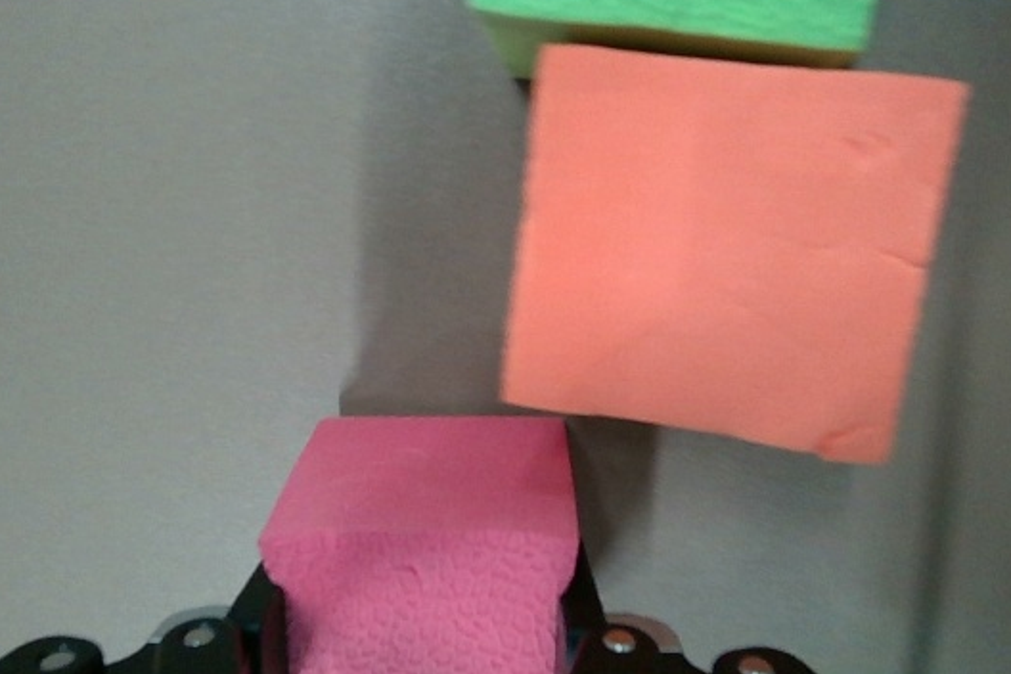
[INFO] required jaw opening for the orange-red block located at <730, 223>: 6.2 centimeters
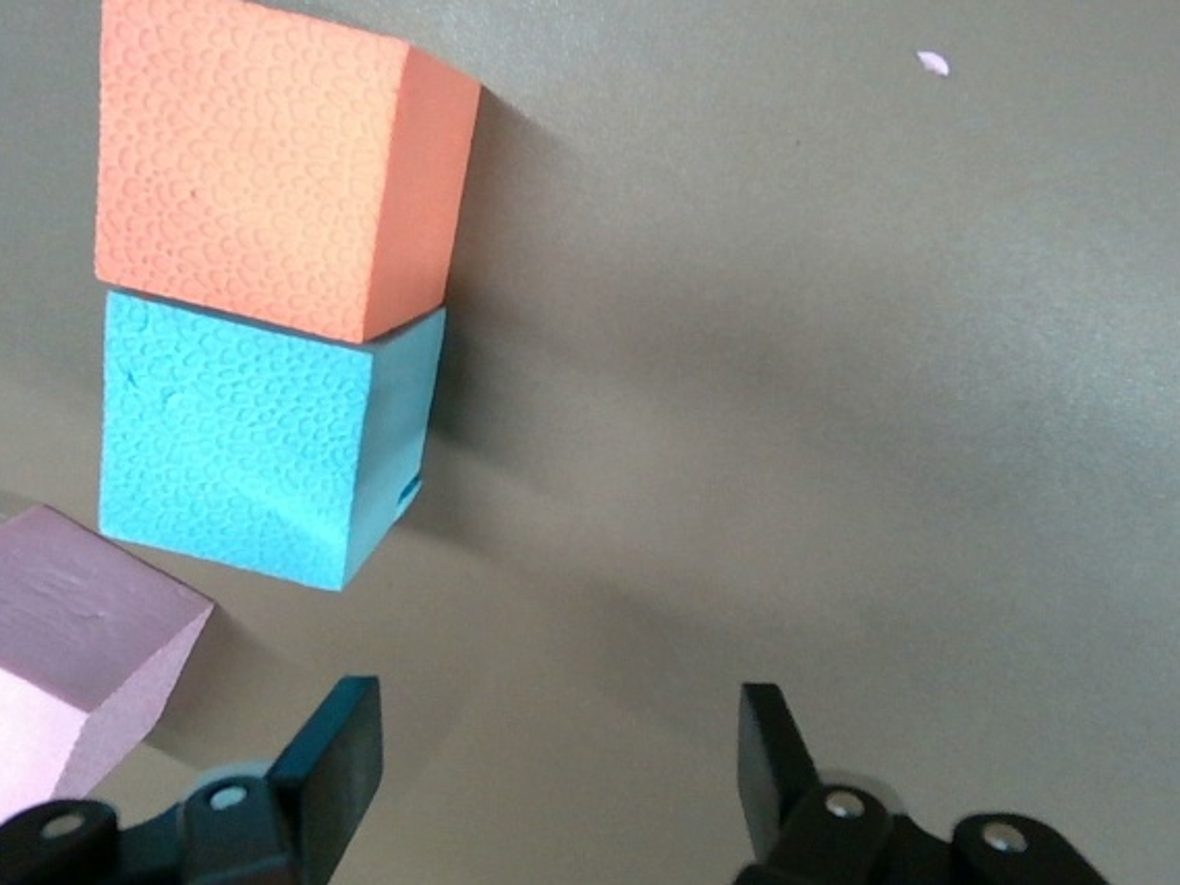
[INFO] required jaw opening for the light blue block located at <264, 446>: 7.8 centimeters
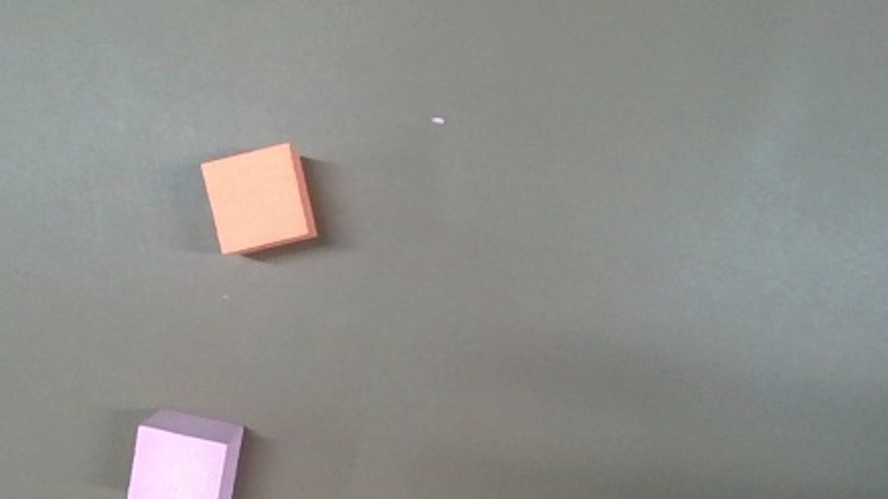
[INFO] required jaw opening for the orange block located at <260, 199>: 6.2 centimeters
